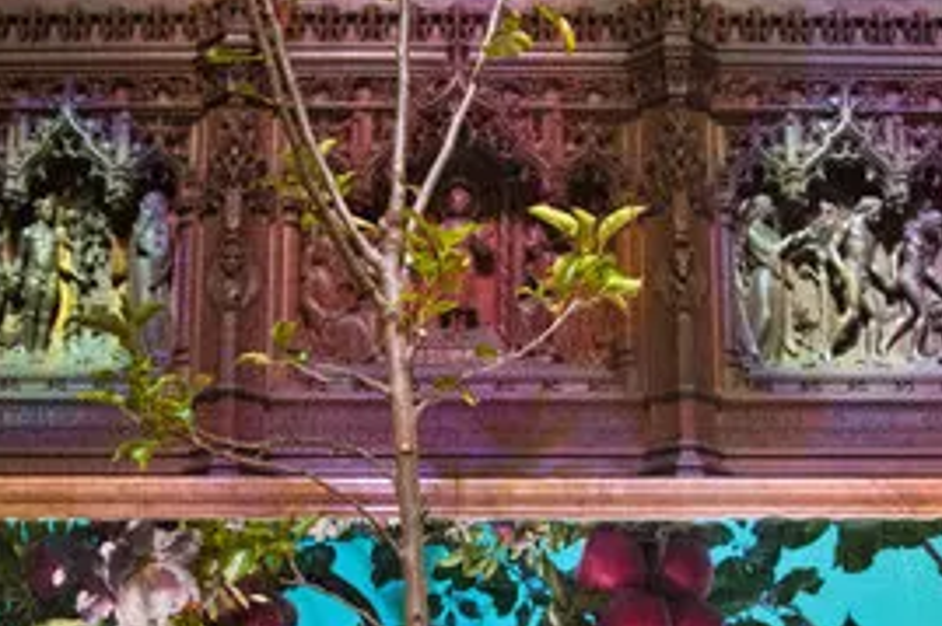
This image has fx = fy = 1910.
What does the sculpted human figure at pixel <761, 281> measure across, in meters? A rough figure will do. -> 0.08 m
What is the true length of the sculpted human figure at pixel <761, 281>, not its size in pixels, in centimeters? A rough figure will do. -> 27 cm
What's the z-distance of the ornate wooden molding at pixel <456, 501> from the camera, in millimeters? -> 2281 mm
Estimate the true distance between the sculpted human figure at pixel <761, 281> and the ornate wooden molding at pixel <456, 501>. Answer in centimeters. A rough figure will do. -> 100 cm
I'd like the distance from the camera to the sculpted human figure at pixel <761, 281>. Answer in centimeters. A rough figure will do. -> 306 cm
